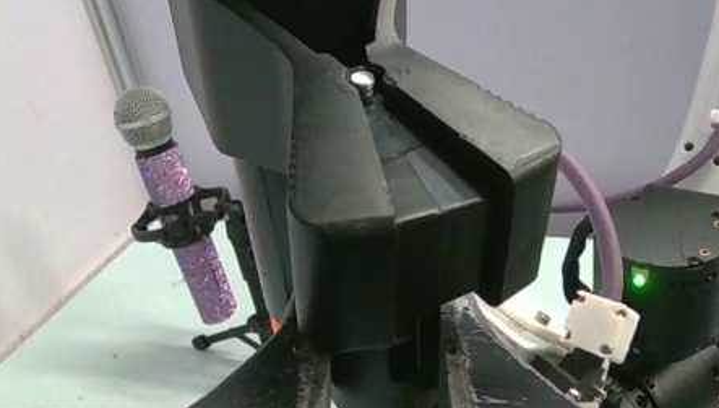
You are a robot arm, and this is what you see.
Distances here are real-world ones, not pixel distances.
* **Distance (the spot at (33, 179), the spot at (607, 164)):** 711 mm
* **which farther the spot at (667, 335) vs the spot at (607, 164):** the spot at (607, 164)
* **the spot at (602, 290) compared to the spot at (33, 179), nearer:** the spot at (602, 290)
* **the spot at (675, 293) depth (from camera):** 275 mm
